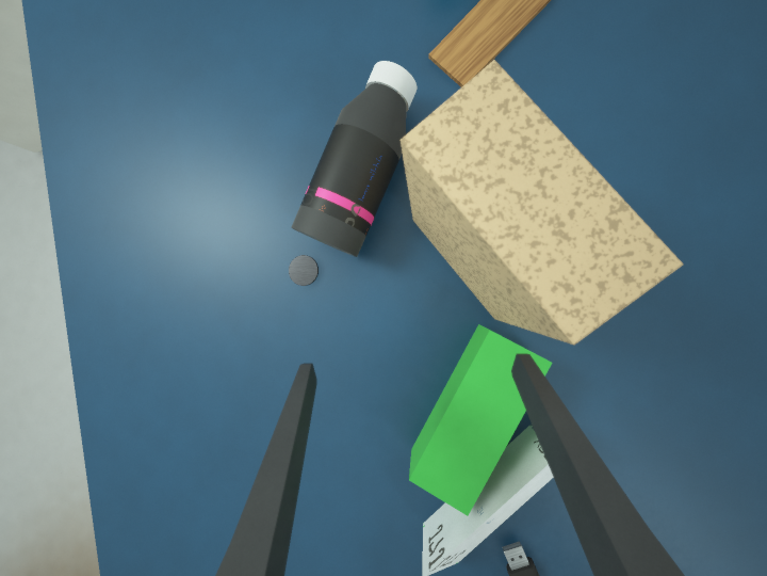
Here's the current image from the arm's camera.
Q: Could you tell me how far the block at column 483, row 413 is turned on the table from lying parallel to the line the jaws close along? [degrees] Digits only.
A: 59
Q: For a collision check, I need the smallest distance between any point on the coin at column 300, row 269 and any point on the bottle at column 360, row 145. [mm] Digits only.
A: 13
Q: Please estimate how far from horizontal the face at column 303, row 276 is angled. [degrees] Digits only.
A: 0
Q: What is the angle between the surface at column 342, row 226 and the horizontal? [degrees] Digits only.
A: 35
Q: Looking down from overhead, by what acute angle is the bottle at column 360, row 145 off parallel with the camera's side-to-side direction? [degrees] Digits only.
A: 66
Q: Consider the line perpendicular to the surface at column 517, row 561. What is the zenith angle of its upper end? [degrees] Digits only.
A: 0
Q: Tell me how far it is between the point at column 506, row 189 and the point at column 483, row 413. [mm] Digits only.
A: 126
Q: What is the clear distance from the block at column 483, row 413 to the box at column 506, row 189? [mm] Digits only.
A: 8
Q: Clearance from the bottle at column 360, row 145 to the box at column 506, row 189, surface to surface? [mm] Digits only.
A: 21
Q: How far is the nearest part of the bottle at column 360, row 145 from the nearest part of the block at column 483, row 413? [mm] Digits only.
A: 91
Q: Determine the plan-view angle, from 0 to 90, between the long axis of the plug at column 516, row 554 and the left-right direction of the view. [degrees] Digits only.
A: 67
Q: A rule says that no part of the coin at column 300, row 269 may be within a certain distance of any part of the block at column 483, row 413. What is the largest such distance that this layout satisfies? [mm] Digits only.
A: 115
